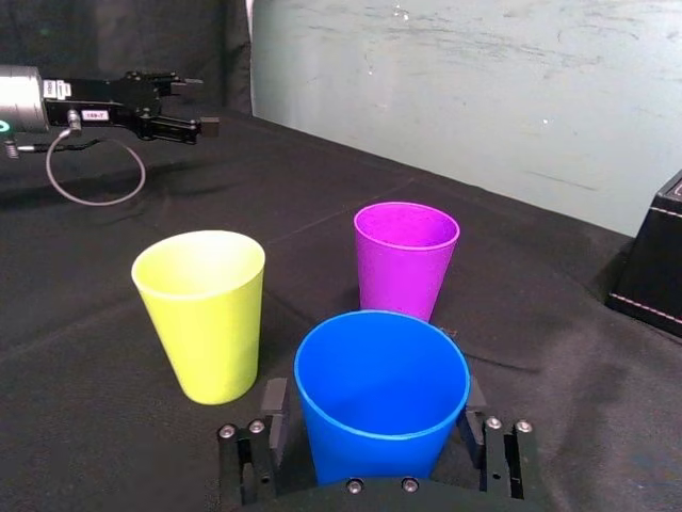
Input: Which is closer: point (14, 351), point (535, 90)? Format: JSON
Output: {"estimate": "point (14, 351)"}
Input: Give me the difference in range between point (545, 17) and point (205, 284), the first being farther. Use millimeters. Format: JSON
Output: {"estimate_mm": 409}
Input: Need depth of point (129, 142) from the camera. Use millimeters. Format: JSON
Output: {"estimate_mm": 640}
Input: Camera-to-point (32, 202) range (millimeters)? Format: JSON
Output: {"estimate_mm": 448}
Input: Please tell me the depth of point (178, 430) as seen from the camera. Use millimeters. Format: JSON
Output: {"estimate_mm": 220}
